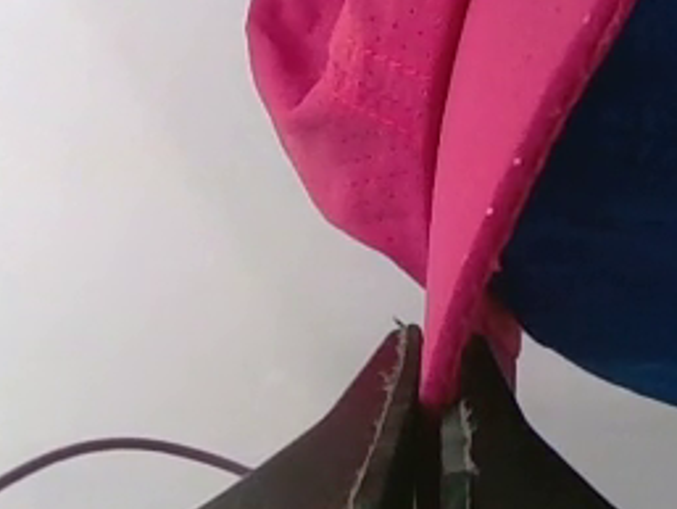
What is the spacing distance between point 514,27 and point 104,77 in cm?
64.9

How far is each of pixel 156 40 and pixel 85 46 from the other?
5.1cm

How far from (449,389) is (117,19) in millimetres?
647

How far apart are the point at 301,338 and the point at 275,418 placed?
6.6 centimetres

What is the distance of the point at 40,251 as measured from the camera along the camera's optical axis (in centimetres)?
77.8

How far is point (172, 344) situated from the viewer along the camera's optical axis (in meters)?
0.775

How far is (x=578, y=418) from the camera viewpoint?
2.367 ft

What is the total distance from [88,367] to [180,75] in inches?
9.12

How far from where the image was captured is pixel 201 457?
2.599 ft

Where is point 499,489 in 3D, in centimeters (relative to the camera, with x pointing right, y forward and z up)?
(1.4, 8.9, -2.0)

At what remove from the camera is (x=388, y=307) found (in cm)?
73.0

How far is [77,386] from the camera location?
801 mm

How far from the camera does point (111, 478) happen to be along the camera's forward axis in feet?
2.680

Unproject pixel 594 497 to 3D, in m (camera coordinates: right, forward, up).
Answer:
(0.022, 0.087, -0.021)

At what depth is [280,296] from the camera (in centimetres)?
74.6

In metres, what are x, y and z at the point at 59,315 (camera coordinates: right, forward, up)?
(-0.201, 0.789, -0.044)

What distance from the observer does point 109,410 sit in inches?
31.54
